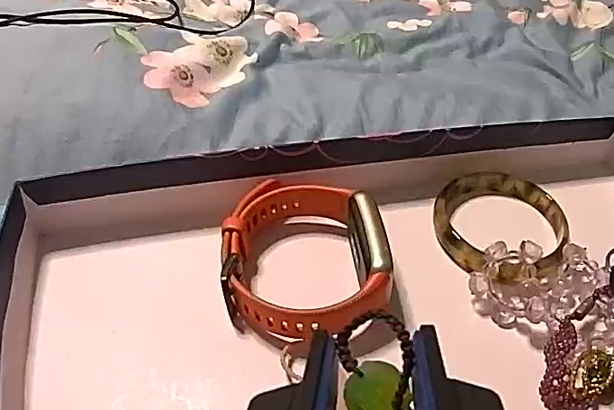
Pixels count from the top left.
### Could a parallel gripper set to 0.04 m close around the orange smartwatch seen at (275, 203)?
No

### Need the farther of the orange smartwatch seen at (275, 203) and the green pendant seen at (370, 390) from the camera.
The more distant is the orange smartwatch.

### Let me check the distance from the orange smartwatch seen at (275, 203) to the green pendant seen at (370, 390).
About 11.8 cm.

